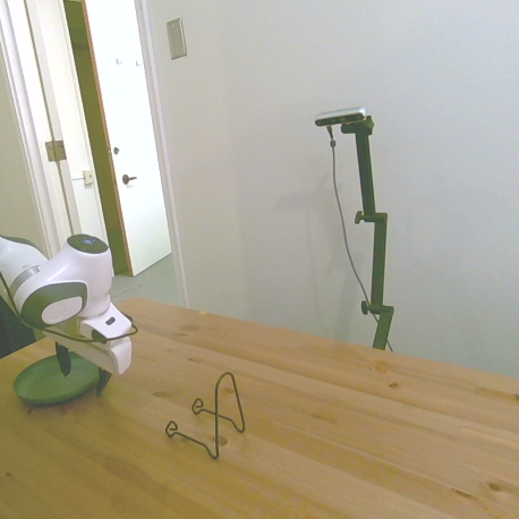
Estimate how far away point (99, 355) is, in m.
0.83
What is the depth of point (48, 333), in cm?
88.1
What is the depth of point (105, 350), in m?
0.82
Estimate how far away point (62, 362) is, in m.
0.91
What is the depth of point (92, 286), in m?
0.74
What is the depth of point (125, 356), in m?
0.81
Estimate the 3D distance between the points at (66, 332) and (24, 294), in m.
0.20
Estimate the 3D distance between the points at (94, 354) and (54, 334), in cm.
9.9
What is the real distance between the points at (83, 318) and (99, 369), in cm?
14.0
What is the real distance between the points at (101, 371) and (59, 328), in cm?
11.7
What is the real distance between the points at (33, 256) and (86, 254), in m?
0.10
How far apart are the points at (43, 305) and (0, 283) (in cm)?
9.9
